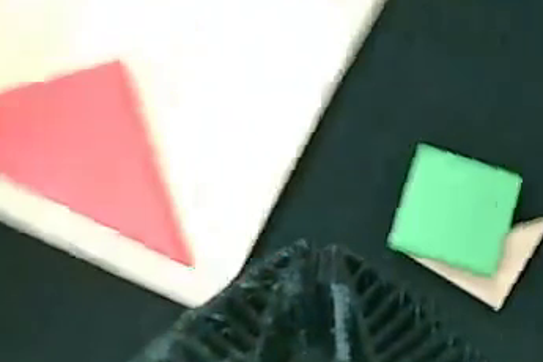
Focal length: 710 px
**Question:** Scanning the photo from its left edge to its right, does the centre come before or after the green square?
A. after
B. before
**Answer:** B

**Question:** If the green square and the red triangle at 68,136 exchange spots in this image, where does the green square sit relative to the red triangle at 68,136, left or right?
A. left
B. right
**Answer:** A

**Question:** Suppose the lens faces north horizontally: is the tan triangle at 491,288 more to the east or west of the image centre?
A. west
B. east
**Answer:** B

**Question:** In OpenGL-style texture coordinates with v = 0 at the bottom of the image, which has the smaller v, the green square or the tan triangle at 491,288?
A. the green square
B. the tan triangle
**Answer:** B

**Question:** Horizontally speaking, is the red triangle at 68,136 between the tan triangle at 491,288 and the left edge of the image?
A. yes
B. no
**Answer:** A

